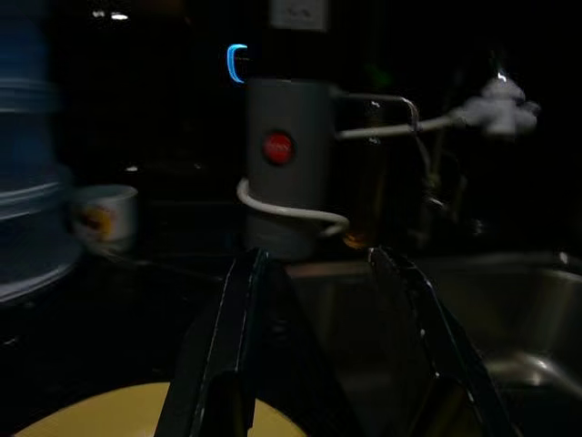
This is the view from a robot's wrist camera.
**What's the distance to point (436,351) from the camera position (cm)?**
Roughly 6.9cm.

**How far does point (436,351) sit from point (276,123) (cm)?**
Just about 42.5cm.

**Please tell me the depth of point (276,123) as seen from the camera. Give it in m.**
Close to 0.468m.

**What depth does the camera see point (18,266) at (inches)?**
The camera is 16.2in from point (18,266).

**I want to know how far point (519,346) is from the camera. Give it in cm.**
Estimated at 65.2cm.

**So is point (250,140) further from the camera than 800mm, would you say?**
Nope.

